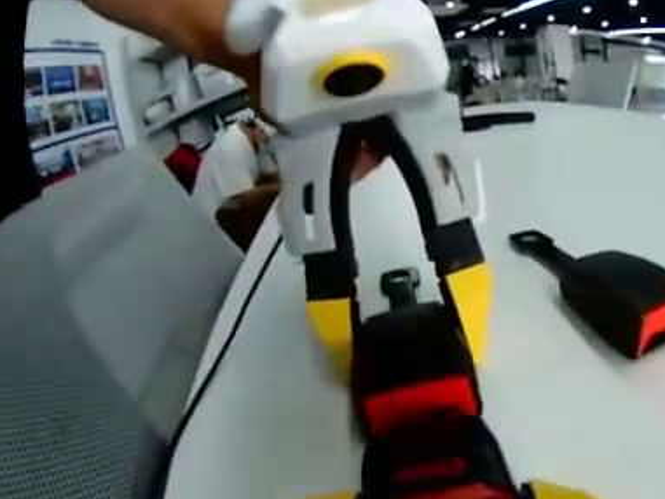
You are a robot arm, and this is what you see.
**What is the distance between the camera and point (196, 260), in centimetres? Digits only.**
35.4

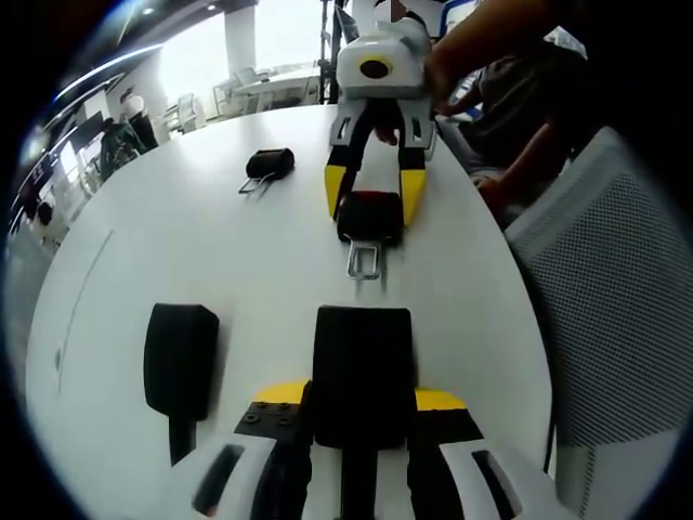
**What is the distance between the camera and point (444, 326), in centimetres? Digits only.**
14.2

